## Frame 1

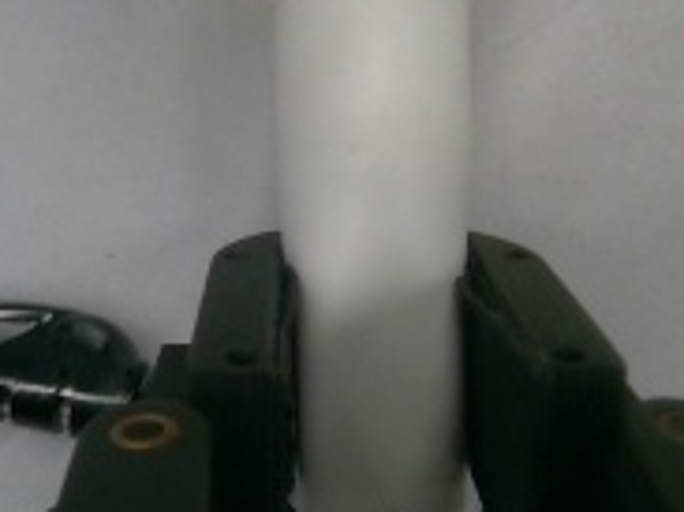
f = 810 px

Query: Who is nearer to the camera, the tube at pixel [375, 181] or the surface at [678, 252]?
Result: tube at pixel [375, 181]
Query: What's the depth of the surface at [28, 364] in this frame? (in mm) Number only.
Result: 101
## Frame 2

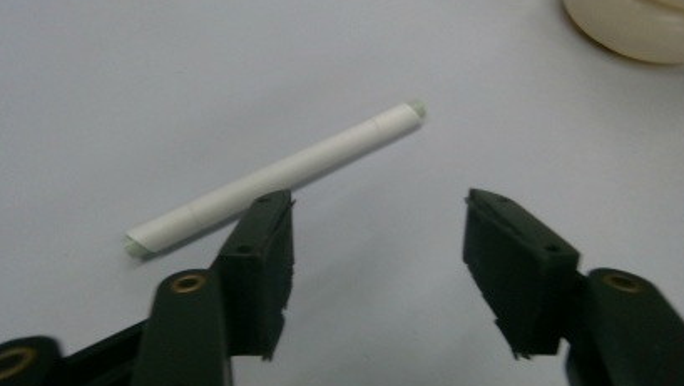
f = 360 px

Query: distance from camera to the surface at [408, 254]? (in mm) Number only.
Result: 157
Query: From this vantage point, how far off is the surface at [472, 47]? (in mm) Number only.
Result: 214
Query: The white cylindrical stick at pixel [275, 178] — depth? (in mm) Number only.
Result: 161
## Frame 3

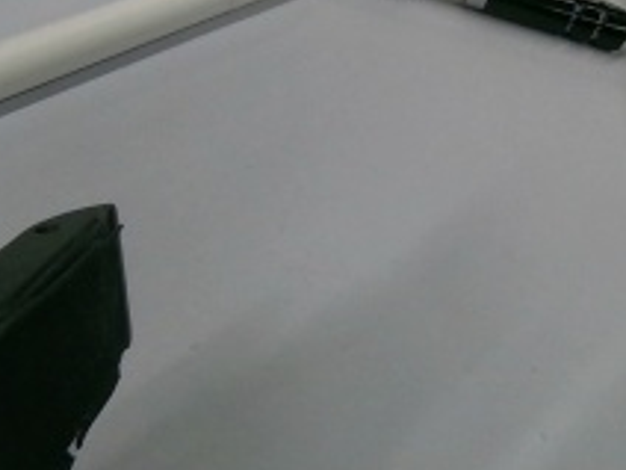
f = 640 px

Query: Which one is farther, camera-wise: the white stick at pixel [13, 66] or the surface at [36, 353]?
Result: white stick at pixel [13, 66]
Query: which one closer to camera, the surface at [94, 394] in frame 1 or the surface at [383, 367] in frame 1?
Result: surface at [383, 367] in frame 1
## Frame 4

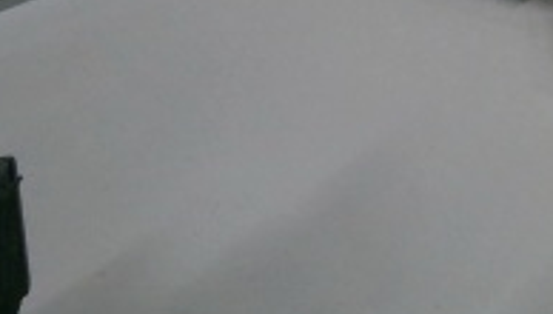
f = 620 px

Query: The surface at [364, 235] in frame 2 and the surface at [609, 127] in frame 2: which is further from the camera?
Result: surface at [609, 127] in frame 2
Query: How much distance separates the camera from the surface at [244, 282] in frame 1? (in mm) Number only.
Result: 81
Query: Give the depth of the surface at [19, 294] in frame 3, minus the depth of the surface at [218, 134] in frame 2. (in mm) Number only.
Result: -109
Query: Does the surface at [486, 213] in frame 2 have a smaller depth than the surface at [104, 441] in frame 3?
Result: Yes
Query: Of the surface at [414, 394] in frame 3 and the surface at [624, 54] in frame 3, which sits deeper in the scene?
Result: surface at [624, 54] in frame 3
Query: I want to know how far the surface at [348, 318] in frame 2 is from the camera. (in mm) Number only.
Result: 145
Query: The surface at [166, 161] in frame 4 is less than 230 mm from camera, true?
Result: Yes
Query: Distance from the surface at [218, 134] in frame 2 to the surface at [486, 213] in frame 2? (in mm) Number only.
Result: 139
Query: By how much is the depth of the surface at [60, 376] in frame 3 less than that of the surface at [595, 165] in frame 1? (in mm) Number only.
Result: 39
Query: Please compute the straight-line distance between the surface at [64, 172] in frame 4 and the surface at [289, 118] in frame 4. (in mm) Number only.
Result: 56
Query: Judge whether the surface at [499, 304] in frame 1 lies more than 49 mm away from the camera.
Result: Yes
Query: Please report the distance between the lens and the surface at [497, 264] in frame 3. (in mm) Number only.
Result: 149
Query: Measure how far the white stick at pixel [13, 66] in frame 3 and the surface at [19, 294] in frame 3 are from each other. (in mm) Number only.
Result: 102
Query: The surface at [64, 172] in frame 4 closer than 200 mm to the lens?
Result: Yes
